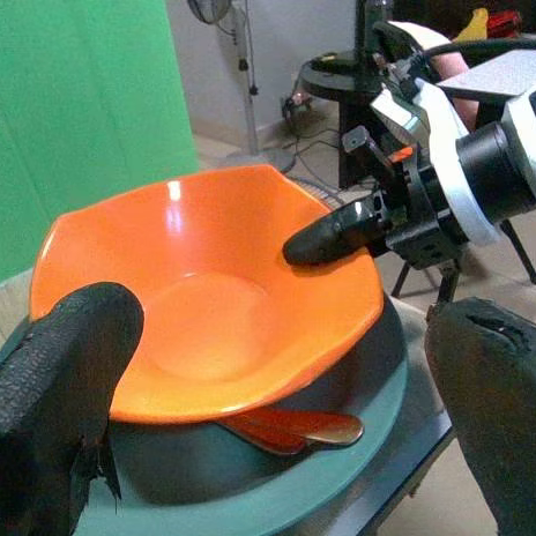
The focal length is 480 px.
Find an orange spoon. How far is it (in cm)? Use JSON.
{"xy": [287, 427], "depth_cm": 22.9}
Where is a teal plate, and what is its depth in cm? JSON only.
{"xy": [211, 508], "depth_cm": 21.4}
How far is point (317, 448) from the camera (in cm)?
22.5
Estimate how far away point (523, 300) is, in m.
1.258
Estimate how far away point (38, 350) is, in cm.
6.8
